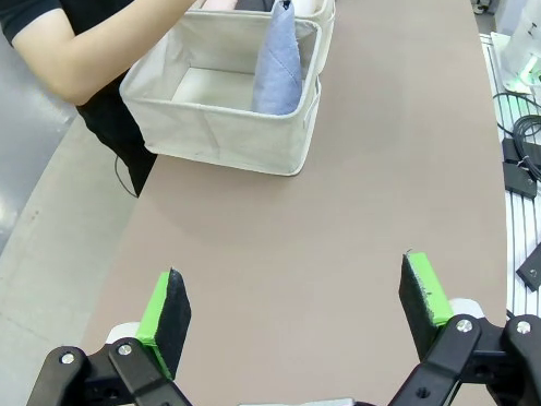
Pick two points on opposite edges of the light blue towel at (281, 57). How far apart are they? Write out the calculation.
Real size ≈ 6.3 cm
Endpoints: (259, 55), (299, 59)
Size in pixels = √((299 - 259)² + (59 - 55)²) = 40 px
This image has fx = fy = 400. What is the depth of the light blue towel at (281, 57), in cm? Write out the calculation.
Depth = focal length × real size / size in pixels = 400 × 6.3 / 40 = 63.0 cm
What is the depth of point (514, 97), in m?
0.86
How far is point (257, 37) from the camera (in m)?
0.68
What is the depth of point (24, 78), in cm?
225.2
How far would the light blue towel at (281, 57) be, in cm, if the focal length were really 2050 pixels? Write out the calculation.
Depth = focal length × real size / size in pixels = 2050 × 6.3 / 40 = 322.9 cm
